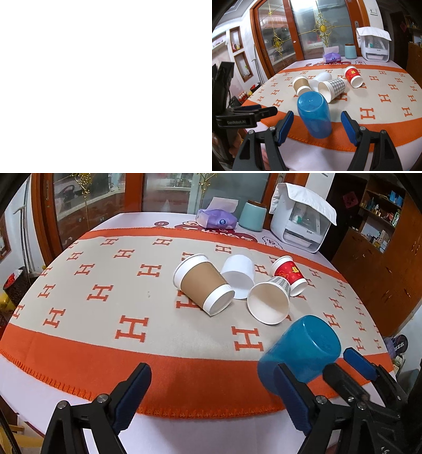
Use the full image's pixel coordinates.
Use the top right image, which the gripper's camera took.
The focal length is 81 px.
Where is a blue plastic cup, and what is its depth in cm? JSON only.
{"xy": [314, 115], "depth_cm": 12.5}
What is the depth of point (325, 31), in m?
0.66
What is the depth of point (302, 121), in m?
0.22
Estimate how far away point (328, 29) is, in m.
0.64
